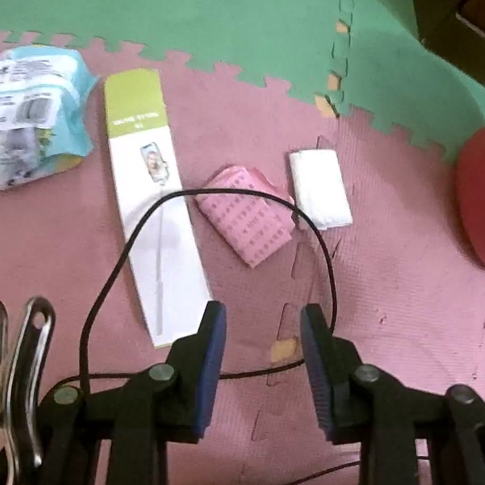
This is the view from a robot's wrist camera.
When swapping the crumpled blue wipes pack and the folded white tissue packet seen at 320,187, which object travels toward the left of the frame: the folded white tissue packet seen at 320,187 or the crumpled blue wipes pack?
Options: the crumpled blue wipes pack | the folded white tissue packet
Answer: the folded white tissue packet
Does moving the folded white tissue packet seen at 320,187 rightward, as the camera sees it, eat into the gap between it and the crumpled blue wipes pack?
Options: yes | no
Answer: no
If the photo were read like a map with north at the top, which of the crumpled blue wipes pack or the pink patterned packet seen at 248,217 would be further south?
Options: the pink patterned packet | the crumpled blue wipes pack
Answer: the pink patterned packet
